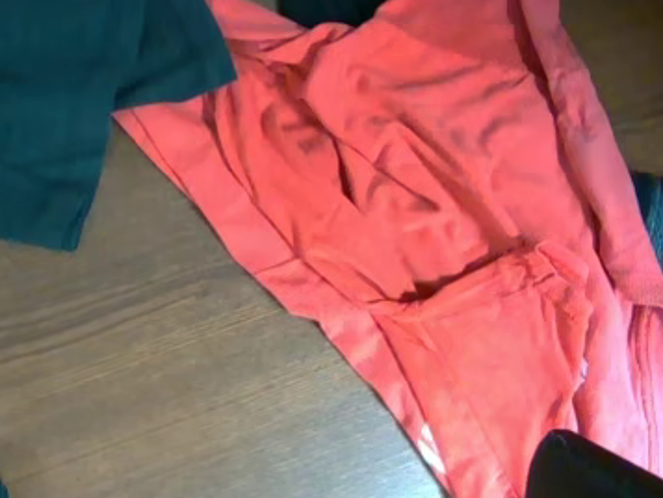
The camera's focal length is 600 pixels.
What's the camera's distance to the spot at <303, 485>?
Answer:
about 39.4 centimetres
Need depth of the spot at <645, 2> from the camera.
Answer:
about 54.1 centimetres
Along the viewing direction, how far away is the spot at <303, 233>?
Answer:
about 40.6 centimetres
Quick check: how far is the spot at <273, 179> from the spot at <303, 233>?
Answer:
about 4.3 centimetres
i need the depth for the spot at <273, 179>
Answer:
about 41.2 centimetres
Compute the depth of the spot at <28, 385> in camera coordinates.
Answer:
about 37.0 centimetres
